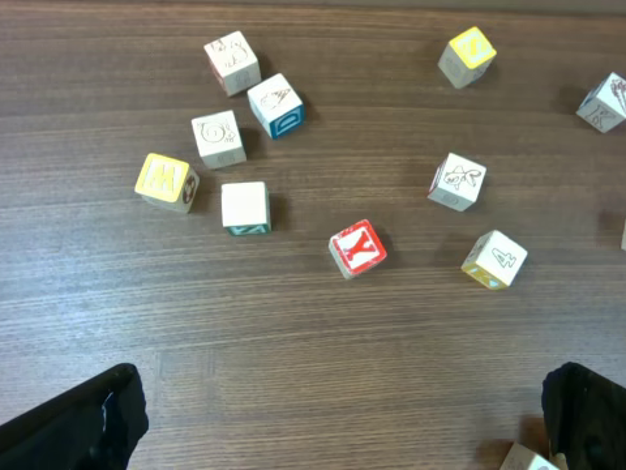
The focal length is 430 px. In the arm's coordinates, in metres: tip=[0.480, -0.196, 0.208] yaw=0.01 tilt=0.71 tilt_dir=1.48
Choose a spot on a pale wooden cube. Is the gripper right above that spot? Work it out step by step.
Pale wooden cube: at (607, 106)
Spot straight below the gripper: (322, 357)
Offset right in the image ≈ 0.223 m
Offset up in the image ≈ 0.197 m
Image right, in the arm's axes = (cos(yaw), sin(yaw)) = (cos(0.01), sin(0.01)) = (1.000, 0.010)
Image up, in the arm's axes = (-sin(yaw), cos(yaw)) = (-0.010, 1.000)
Move = offset right × image right + offset up × image up = 0.223 × (1.000, 0.010) + 0.197 × (-0.010, 1.000) = (0.221, 0.199) m
Goal = tip + move = (0.480, -0.196) + (0.221, 0.199) = (0.701, 0.003) m
Distance to move = √(0.221² + 0.199²) = 0.297 m
Lined up (within 0.02 m)? 0.297 ≥ 0.02, so no
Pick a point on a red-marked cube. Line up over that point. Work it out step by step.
Red-marked cube: at (355, 246)
Spot straight below the gripper: (322, 357)
Offset right in the image ≈ 0.020 m
Offset up in the image ≈ 0.074 m
Image right, in the arm's axes = (cos(yaw), sin(yaw)) = (cos(0.01), sin(0.01)) = (1.000, 0.010)
Image up, in the arm's axes = (-sin(yaw), cos(yaw)) = (-0.010, 1.000)
Move = offset right × image right + offset up × image up = 0.020 × (1.000, 0.010) + 0.074 × (-0.010, 1.000) = (0.019, 0.074) m
Goal = tip + move = (0.480, -0.196) + (0.019, 0.074) = (0.499, -0.122) m
Distance to move = √(0.019² + 0.074²) = 0.076 m
Lined up to begin with (within 0.02 m)? 0.076 ≥ 0.02, so no
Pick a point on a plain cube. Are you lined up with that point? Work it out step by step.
Plain cube: at (459, 175)
Spot straight below the gripper: (322, 357)
Offset right in the image ≈ 0.096 m
Offset up in the image ≈ 0.129 m
Image right, in the arm's axes = (cos(yaw), sin(yaw)) = (cos(0.01), sin(0.01)) = (1.000, 0.010)
Image up, in the arm's axes = (-sin(yaw), cos(yaw)) = (-0.010, 1.000)
Move = offset right × image right + offset up × image up = 0.096 × (1.000, 0.010) + 0.129 × (-0.010, 1.000) = (0.095, 0.130) m
Goal = tip + move = (0.480, -0.196) + (0.095, 0.130) = (0.575, -0.066) m
Distance to move = √(0.095² + 0.130²) = 0.161 m
Lined up (within 0.02 m)? 0.161 ≥ 0.02, so no
